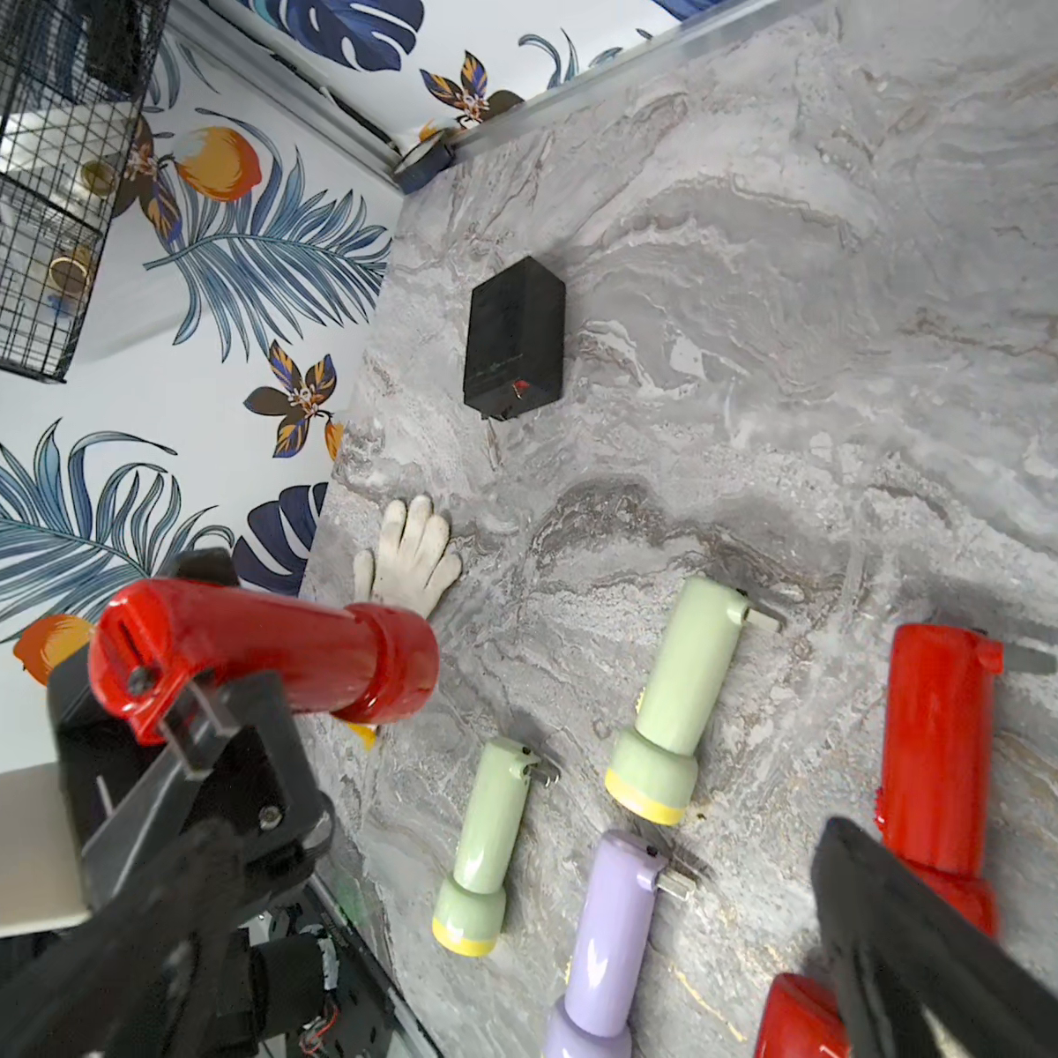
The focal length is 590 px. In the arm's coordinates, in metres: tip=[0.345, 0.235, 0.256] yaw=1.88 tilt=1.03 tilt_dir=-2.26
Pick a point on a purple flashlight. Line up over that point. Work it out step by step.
Purple flashlight: pixel (586, 1023)
Going straight down, the gripper lands at: (883, 792)
Offset right in the picture ≈ -0.160 m
Offset up in the picture ≈ -0.112 m
Picture right, in the arm's axes = (cos(yaw), sin(yaw)) = (cos(1.88), sin(1.88)) = (-0.304, 0.953)
Picture up, in the arm's axes = (-sin(yaw), cos(yaw)) = (-0.953, -0.304)
Move = offset right × picture right + offset up × picture up = -0.160 × (-0.304, 0.953) + (-0.112) × (-0.953, -0.304) = (0.155, -0.118) m
Target = tip + move = (0.345, 0.235) + (0.155, -0.118) = (0.500, 0.117) m
Distance to move = √(0.155² + (-0.118)²) = 0.195 m
Lined up already (within 0.02 m)? 0.195 ≥ 0.02, so no
